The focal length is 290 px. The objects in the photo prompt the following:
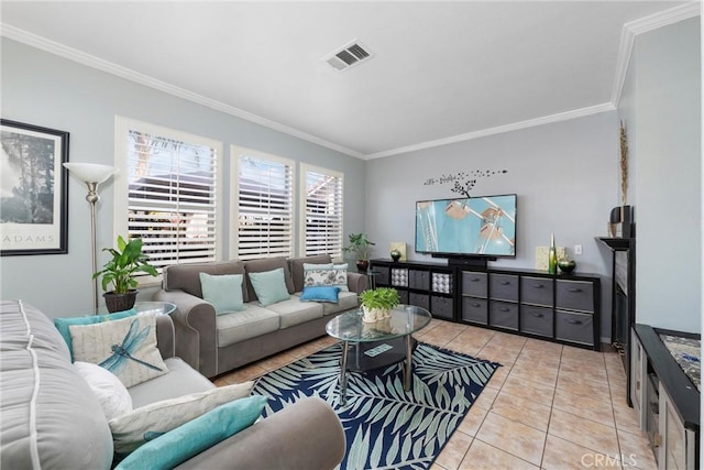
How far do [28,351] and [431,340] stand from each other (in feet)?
10.6

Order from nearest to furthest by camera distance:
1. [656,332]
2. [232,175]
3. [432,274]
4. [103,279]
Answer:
1. [656,332]
2. [103,279]
3. [232,175]
4. [432,274]

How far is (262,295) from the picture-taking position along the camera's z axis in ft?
10.4

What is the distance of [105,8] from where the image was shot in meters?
1.92

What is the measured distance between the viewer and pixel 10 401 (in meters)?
0.62

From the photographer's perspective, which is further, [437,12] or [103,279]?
[103,279]

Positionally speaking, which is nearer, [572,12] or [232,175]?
[572,12]

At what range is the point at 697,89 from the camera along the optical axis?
1.78m

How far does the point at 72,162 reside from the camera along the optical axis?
2391 millimetres

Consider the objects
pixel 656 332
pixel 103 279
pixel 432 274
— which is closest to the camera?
pixel 656 332

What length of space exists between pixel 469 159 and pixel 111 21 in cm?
409

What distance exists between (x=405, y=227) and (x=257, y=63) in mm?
3264

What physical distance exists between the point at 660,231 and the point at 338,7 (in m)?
2.54

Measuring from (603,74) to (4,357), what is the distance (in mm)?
4168

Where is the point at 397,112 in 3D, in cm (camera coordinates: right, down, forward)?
(55, -148, 354)

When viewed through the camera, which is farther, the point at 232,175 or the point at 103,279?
the point at 232,175

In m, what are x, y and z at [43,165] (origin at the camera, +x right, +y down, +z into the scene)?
(-2.40, -0.54, 2.27)

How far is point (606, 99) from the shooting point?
10.3 feet

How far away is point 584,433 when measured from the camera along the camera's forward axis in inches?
71.9

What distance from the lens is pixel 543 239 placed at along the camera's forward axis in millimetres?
3711

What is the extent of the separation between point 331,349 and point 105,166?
2.59m

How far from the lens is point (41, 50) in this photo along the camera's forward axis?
226 cm

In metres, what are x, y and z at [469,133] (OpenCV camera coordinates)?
(1.69, -1.46, 4.21)
